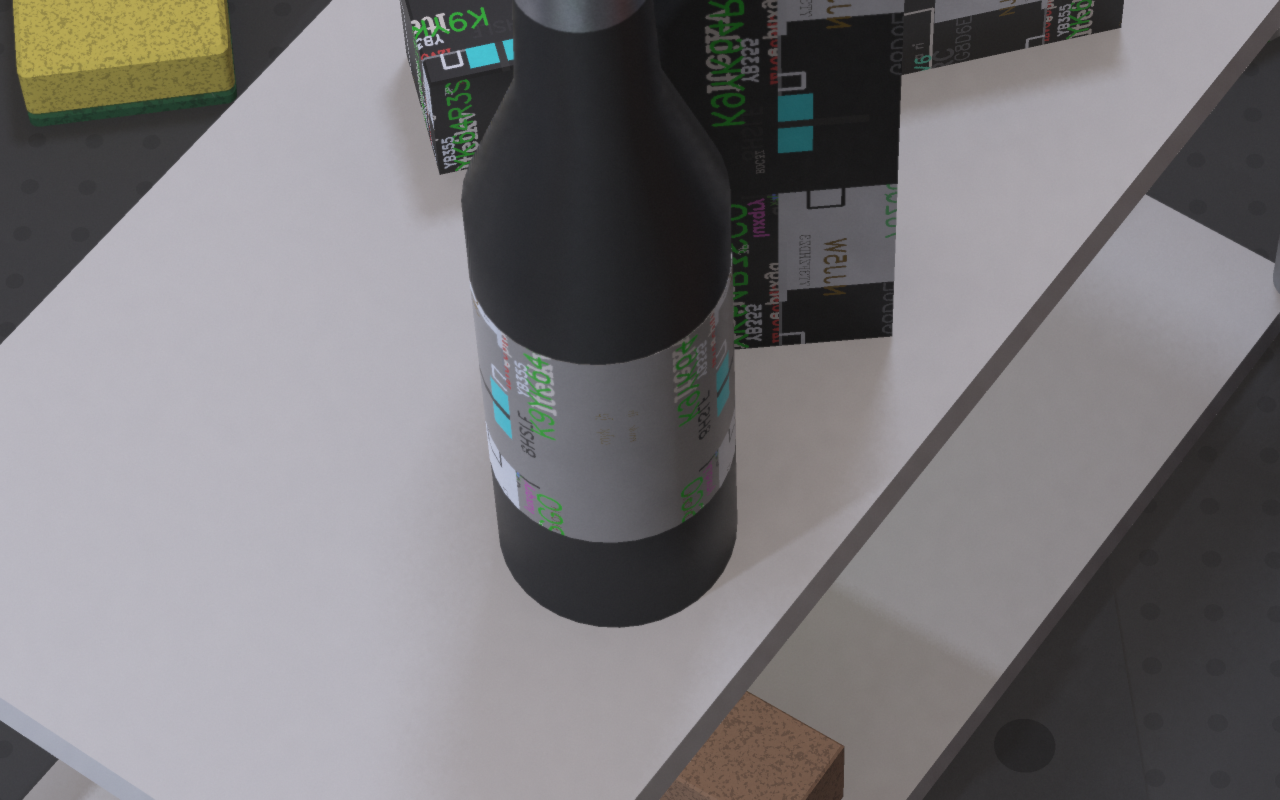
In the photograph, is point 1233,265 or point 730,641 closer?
point 730,641

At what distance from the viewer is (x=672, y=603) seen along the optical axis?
0.998 m

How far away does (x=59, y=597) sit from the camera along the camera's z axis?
1011mm

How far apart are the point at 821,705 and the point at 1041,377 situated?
5.38 inches

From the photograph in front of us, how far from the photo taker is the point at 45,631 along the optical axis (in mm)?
1005

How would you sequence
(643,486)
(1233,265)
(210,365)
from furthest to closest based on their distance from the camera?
1. (1233,265)
2. (210,365)
3. (643,486)

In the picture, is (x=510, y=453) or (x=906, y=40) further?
(x=906, y=40)

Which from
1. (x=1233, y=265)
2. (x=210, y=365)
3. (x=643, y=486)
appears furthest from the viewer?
(x=1233, y=265)

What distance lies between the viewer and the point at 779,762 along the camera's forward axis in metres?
1.160

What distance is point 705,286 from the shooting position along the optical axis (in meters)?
0.901

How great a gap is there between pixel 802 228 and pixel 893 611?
247 millimetres

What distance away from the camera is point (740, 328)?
3.403 ft

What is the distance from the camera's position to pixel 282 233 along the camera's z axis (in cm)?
107.1

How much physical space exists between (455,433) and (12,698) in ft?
0.429

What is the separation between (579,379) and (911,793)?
31.8 cm

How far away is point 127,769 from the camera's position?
3.225 feet

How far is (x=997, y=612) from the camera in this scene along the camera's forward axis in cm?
122.2

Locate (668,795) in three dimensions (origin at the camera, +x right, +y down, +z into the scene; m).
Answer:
(0.008, 0.114, 1.170)

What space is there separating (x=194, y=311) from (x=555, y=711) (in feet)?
0.506

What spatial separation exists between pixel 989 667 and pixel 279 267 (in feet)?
0.894

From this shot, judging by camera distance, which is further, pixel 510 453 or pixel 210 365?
pixel 210 365

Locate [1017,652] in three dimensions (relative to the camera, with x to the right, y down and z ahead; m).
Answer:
(0.113, 0.076, 1.214)

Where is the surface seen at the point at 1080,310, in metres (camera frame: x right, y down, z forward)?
(0.139, -0.028, 1.283)
